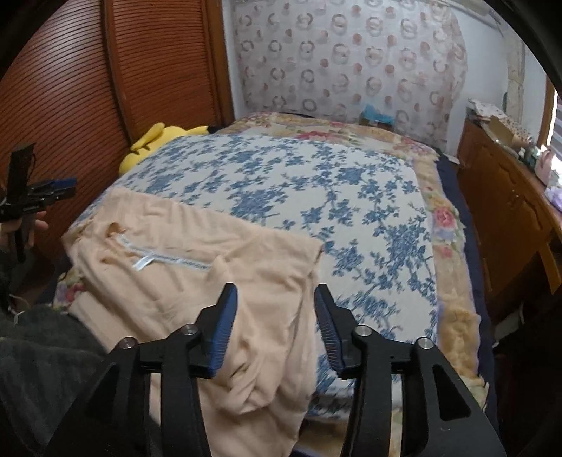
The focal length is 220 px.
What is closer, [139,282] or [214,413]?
[214,413]

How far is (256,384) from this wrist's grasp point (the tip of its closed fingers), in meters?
0.093

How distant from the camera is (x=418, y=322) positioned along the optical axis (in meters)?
0.179

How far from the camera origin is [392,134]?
119.0 centimetres

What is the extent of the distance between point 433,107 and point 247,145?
1.961 m

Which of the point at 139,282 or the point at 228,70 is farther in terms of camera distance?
the point at 228,70

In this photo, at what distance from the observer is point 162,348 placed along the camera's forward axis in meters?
0.066

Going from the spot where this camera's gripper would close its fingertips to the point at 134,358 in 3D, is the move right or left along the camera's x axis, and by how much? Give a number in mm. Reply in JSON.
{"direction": "left", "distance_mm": 51}

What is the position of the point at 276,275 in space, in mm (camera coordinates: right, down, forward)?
(1, 44, 223)

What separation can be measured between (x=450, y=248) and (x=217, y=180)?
0.737 m

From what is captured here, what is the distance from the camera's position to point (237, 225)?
10.75 inches

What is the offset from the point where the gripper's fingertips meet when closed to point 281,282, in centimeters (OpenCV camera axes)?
(0.5, 1.4, 8.8)

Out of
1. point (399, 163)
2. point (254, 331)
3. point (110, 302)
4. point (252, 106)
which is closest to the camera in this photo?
point (254, 331)

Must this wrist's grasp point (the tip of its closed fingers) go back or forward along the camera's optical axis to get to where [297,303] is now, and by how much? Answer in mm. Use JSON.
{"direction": "forward", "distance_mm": 71}

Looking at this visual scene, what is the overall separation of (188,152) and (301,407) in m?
0.563

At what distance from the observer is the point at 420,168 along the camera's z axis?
92.6 centimetres

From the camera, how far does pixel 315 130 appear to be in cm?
124.9

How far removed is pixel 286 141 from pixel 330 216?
26.8 cm

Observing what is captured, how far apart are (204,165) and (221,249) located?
0.257 meters

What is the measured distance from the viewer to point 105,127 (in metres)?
0.680

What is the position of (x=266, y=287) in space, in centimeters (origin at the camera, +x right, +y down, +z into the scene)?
(-1.0, 5.5, 21.7)

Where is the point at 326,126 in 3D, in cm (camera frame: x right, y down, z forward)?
(33.8, -71.7, 129.5)

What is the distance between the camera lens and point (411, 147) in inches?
43.18

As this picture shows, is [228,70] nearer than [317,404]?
No

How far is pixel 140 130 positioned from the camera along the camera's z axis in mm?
842

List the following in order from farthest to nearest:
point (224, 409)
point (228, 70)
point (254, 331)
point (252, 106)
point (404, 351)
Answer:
point (252, 106), point (228, 70), point (254, 331), point (224, 409), point (404, 351)

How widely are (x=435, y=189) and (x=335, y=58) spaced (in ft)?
5.146
